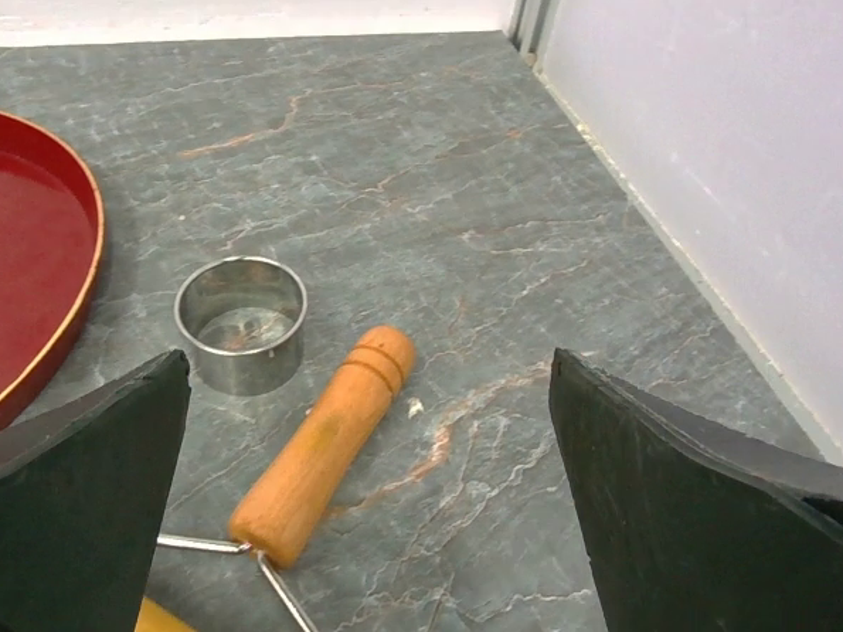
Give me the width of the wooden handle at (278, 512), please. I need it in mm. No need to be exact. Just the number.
24
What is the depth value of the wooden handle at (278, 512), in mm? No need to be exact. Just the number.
216
